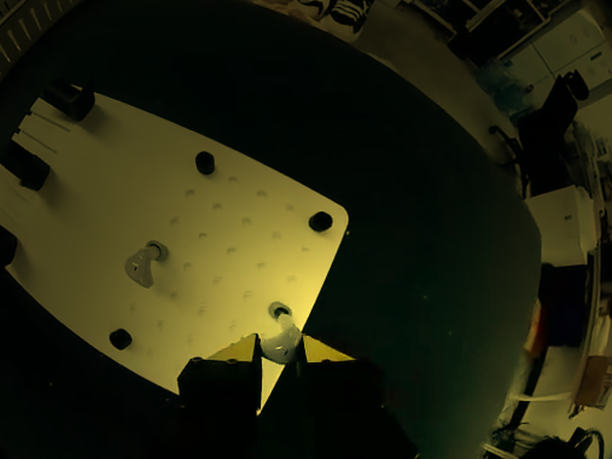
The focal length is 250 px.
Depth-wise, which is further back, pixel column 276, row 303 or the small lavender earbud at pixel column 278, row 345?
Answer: Pixel column 276, row 303
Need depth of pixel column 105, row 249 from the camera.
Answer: 12.1 centimeters
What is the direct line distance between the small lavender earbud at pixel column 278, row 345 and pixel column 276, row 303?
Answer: 4.0 centimeters
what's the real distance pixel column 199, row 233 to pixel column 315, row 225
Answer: 7.0 centimeters
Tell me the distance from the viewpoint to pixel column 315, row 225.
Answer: 15.6 centimeters
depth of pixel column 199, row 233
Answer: 14.1 centimeters
